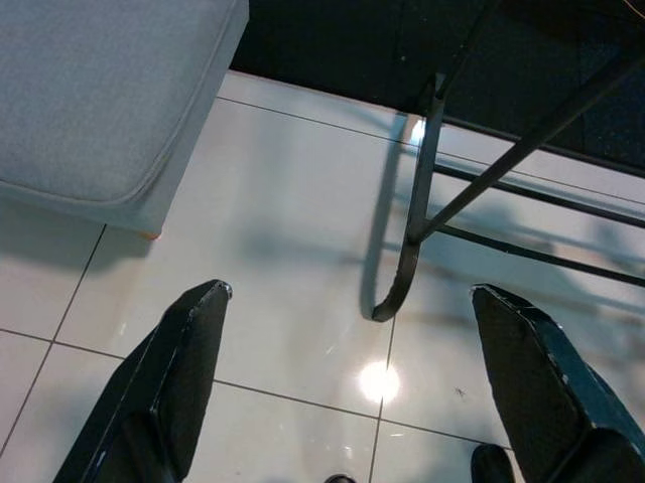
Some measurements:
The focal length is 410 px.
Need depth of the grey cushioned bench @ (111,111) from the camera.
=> 37.3 cm.
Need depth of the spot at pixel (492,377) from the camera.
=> 10.2 cm.
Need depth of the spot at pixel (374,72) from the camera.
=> 90.0 cm.
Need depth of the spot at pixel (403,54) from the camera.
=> 93.5 cm.
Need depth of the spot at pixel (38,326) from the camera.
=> 61.8 cm.
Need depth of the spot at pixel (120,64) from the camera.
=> 39.2 cm.
